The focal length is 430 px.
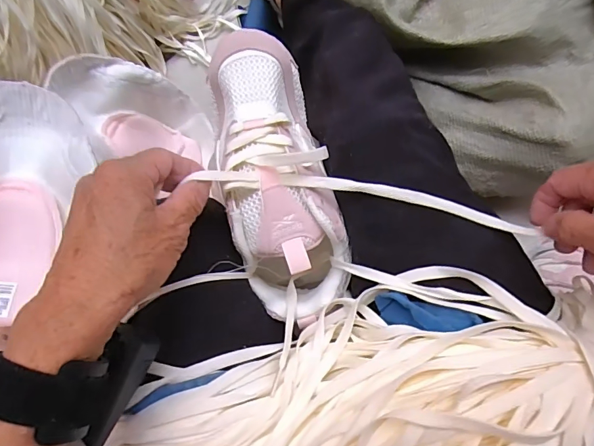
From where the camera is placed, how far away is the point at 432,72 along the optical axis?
1.732ft

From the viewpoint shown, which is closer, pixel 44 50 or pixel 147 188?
pixel 147 188

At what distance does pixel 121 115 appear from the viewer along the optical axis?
0.446m

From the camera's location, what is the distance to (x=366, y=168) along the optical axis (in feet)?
1.031

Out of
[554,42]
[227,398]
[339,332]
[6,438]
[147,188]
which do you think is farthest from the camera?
[554,42]

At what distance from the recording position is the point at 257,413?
27.2 cm

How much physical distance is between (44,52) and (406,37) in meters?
0.432

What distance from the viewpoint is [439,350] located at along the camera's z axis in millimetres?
267

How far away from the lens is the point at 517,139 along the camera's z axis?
49.6 cm

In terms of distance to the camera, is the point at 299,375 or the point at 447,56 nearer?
the point at 299,375

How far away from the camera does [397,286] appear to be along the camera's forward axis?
0.990 feet

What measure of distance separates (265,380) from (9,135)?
0.895 ft

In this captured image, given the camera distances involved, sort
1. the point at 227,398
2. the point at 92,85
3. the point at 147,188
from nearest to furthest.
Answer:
the point at 147,188, the point at 227,398, the point at 92,85

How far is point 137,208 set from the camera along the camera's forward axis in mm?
227

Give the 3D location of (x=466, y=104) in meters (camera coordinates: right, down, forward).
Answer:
(0.210, -0.147, 0.534)

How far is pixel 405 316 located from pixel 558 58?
1.334ft

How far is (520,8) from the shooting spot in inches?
19.05

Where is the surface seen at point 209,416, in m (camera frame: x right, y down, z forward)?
(-0.056, 0.123, 0.275)

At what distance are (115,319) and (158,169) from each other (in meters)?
0.092

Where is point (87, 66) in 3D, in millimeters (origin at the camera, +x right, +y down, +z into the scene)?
(-201, -150, 414)

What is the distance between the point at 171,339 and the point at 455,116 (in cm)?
41.8

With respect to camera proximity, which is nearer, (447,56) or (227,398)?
(227,398)

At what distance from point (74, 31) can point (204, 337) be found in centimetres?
42.4
